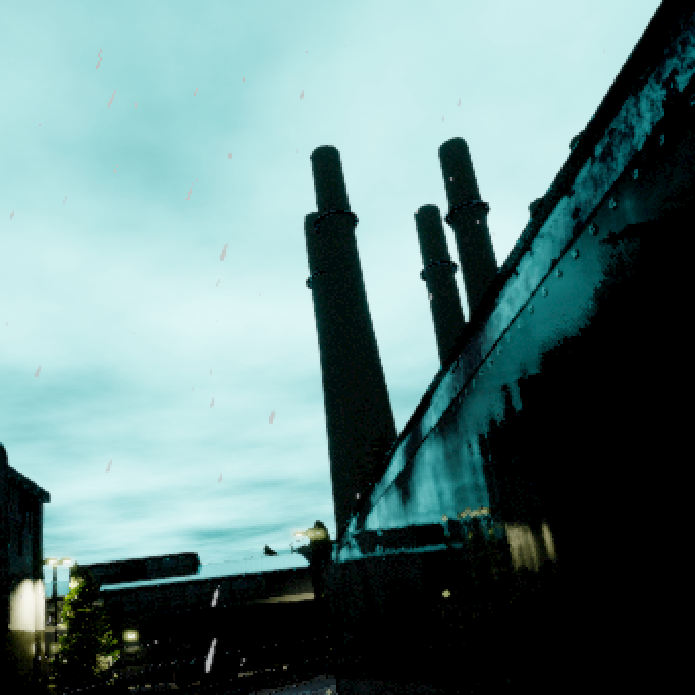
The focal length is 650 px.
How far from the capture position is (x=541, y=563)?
250cm

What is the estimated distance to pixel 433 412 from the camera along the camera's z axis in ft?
12.5

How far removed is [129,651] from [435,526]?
52.6m

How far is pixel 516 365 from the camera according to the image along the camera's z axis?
2637 mm

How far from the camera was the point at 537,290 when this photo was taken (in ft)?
7.94

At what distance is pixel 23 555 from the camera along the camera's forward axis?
44345 mm

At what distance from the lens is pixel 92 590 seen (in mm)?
45860

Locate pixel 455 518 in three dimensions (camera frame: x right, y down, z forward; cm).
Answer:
(59, 97, 355)

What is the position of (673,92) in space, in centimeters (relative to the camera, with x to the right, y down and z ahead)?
(73, -55, 167)

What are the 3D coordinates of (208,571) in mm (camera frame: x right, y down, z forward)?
(-12398, 20228, 55048)

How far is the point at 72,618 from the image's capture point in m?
44.0

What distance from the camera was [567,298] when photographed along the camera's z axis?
87.2 inches

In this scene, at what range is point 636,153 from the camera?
1.81 metres

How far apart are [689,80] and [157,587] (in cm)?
5488
